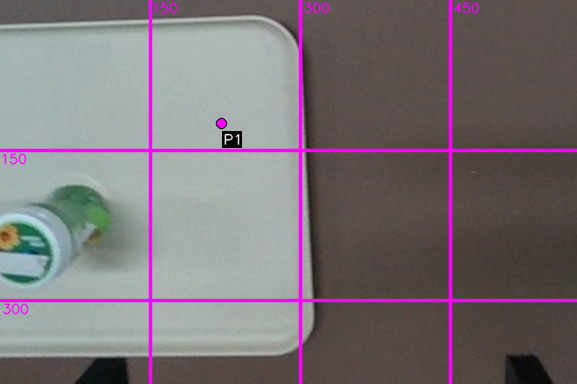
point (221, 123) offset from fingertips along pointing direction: 338 mm
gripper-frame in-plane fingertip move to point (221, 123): left by 97 mm; up by 23 mm
